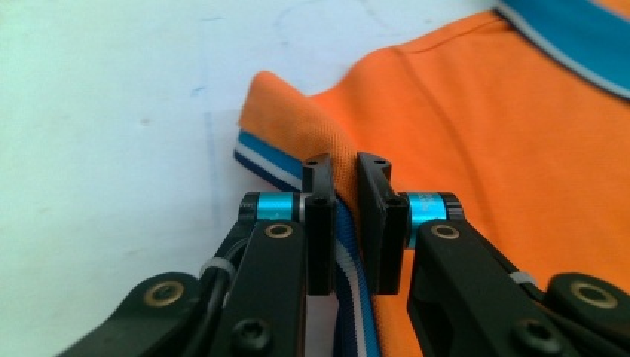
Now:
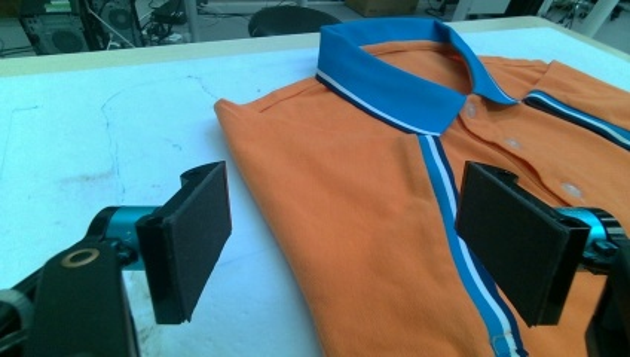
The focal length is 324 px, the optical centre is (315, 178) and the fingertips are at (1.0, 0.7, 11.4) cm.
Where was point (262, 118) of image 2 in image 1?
[434, 56]
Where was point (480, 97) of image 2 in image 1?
out of view
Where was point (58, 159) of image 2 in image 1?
[247, 73]
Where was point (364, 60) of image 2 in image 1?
out of view
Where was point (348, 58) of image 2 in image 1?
out of view
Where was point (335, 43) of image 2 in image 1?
out of view
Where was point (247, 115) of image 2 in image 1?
[418, 52]
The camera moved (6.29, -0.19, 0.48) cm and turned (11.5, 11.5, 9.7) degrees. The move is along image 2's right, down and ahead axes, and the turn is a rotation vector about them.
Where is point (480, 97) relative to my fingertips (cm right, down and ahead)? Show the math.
Match in image 1: out of view, so can't triangulate
Estimated depth ≈ 26.7 cm
Right of the camera ≈ 13.8 cm
Down from the camera ≈ -6.8 cm
Offset = (right, down, depth) - fingertips = (13.8, -6.8, 26.7) - (1.0, 0.7, 11.4) = (12.8, -7.5, 15.3) cm
Between the fingers? no
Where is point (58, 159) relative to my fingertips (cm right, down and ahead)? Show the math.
Match in image 1: (247, 73)
Lens distortion: small
With the camera's turn undone = (247, 73) rotated by (-11.5, -11.5, -9.7) degrees = (167, 155)
Disparity in x = 167 - 58 = 109 px
Pixels from centre = 167 - 315 = -148 px
Depth = (focal length * move right - pixels from centre * move ahead) / disparity = (324 * 6.29 - (-148) * 0.48) / 109 = (2037.96 - (-71.04)) / 109 = 2109 / 109 = 19.3 cm
Right of the camera ≈ -15.5 cm
Down from the camera ≈ -1.1 cm
Offset = (right, down, depth) - fingertips = (-15.5, -1.1, 19.3) - (1.0, 0.7, 11.4) = (-16.5, -1.8, 7.9) cm
Between the fingers? no
